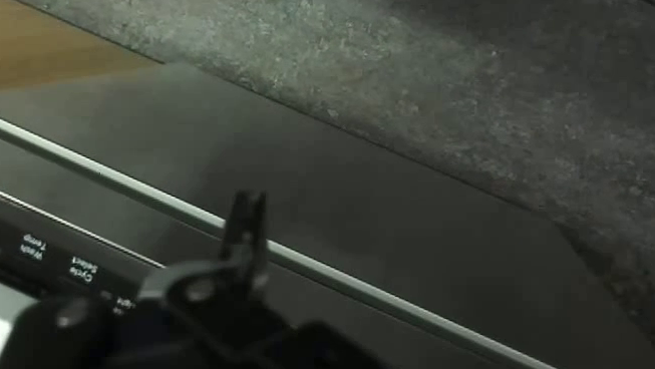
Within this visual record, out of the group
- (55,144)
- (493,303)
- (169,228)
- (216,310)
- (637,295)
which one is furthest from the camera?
(637,295)

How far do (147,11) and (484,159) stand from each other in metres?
0.627

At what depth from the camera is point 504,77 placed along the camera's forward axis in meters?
1.208

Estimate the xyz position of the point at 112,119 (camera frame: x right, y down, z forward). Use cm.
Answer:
(-19.3, -5.9, 65.7)

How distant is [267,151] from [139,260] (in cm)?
37.7

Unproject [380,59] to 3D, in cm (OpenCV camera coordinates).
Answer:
(8.9, -21.0, 122.0)

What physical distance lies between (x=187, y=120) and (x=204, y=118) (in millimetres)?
47

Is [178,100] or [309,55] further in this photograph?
[309,55]

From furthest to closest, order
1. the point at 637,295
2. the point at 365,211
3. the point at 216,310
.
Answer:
the point at 637,295, the point at 365,211, the point at 216,310

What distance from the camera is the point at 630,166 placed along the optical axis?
1.224 metres

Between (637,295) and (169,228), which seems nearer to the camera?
(169,228)

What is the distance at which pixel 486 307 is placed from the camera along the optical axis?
1.928ft

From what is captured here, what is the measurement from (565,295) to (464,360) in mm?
303

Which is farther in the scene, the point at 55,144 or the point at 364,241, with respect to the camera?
the point at 364,241

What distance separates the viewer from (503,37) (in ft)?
3.909

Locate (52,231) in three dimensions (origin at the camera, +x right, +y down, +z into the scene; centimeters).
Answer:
(-15.4, 2.6, 41.4)

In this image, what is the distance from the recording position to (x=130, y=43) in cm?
125.5

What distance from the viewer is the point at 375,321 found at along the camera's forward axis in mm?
461

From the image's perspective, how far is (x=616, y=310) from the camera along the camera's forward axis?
29.82 inches

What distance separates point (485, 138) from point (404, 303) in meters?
0.764

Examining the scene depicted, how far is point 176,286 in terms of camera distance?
118mm

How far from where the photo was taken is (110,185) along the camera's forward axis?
0.513 metres

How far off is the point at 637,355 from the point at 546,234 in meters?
0.355
